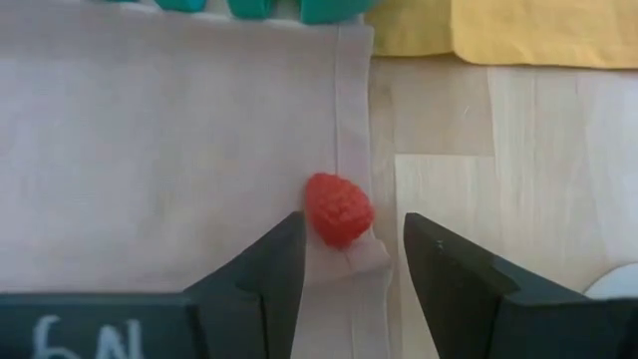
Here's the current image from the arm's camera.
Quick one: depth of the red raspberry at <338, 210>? 11.4 cm
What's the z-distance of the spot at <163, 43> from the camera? 13.0 cm
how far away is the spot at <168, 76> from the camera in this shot 12.8 cm
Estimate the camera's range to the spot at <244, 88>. 13.1 cm
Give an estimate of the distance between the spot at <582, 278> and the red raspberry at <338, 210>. 11.0 cm
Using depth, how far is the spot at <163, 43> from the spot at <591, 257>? 19.8 cm
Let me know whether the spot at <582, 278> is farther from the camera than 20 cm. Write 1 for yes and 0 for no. 0
